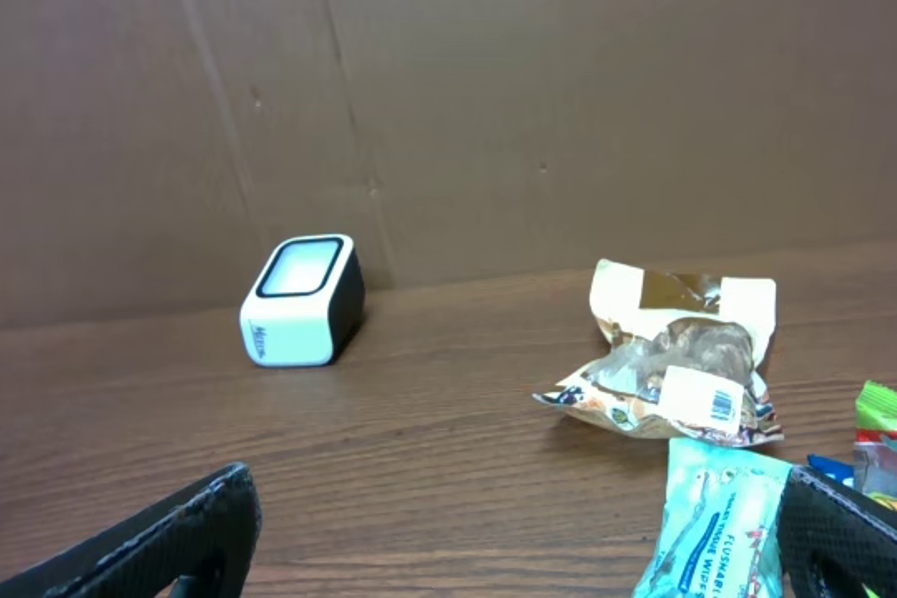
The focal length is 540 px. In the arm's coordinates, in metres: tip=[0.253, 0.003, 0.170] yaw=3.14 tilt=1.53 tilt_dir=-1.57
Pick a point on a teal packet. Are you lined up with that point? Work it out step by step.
Teal packet: pixel (716, 545)
Where the gripper would land if lowered vertically: below the image
Gap right in the image: about 0.074 m
Gap up in the image: about 0.098 m
Image right, in the arm's axes = (cos(yaw), sin(yaw)) = (cos(3.14), sin(3.14)) = (-1.000, 0.002)
Image up, in the arm's axes = (-sin(yaw), cos(yaw)) = (-0.002, -1.000)
Move = gap right * image right + gap up * image up = 0.074 * (-1.000, 0.002) + 0.098 * (-0.002, -1.000) = (-0.074, -0.098) m
Target = tip + move = (0.253, 0.003) + (-0.074, -0.098) = (0.179, -0.095) m
Distance to move = sqrt((-0.074)^2 + (-0.098)^2) = 0.123 m
Lined up (within 0.02 m)? 0.123 >= 0.02, so no
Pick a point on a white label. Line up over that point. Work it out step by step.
White label: pixel (703, 396)
Where the gripper would land if lowered vertically: below the image
Gap right in the image: about 0.102 m
Gap up in the image: about 0.210 m
Image right, in the arm's axes = (cos(yaw), sin(yaw)) = (cos(3.14), sin(3.14)) = (-1.000, 0.002)
Image up, in the arm's axes = (-sin(yaw), cos(yaw)) = (-0.002, -1.000)
Move = gap right * image right + gap up * image up = 0.102 * (-1.000, 0.002) + 0.210 * (-0.002, -1.000) = (-0.102, -0.210) m
Target = tip + move = (0.253, 0.003) + (-0.102, -0.210) = (0.151, -0.207) m
Distance to move = sqrt((-0.102)^2 + (-0.210)^2) = 0.233 m
Lined up before the move (within 0.02 m)? 0.233 >= 0.02, so no
